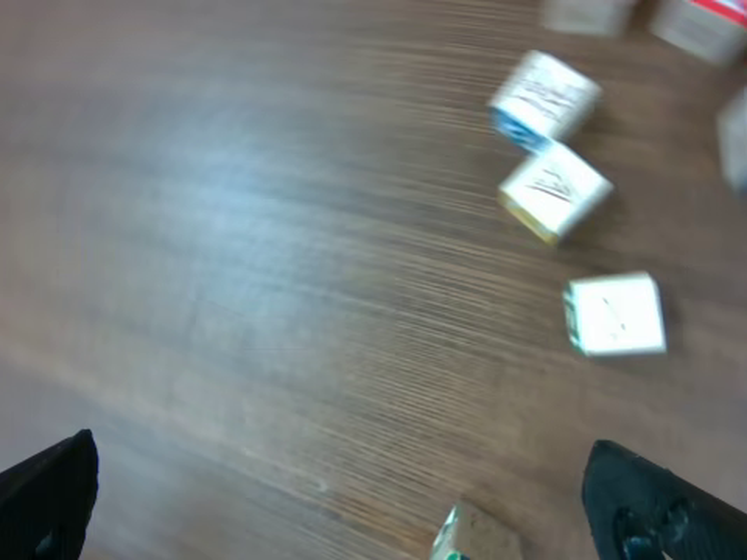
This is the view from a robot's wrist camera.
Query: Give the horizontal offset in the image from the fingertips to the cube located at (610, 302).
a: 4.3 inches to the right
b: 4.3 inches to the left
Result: a
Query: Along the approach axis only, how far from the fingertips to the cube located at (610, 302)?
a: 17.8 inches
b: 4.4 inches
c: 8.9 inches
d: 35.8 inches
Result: b
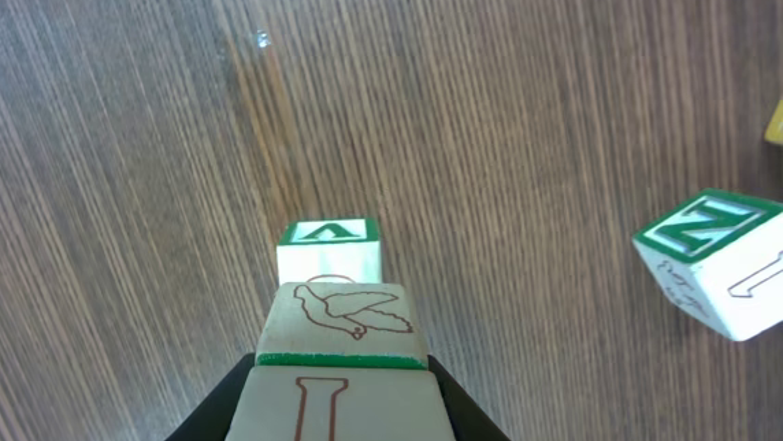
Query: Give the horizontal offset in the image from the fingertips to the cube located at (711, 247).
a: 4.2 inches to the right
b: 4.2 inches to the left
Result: a
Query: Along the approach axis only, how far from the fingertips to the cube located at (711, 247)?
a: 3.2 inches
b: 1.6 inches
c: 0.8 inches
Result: b
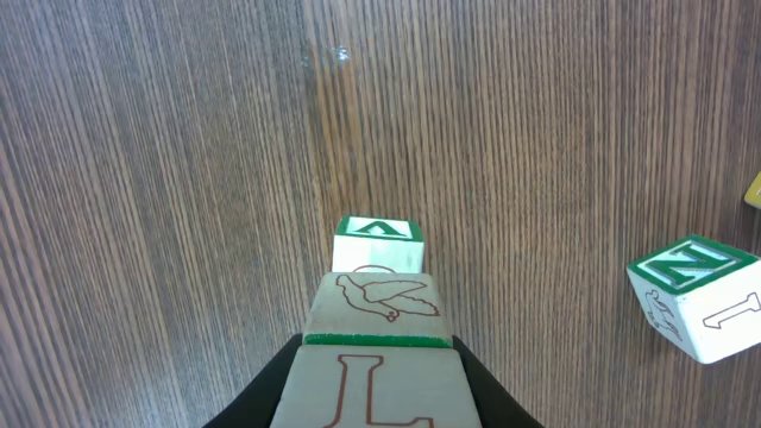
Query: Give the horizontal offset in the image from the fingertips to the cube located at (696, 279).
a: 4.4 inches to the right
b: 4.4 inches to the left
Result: a
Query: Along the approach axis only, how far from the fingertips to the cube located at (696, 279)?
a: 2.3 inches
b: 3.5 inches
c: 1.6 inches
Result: c
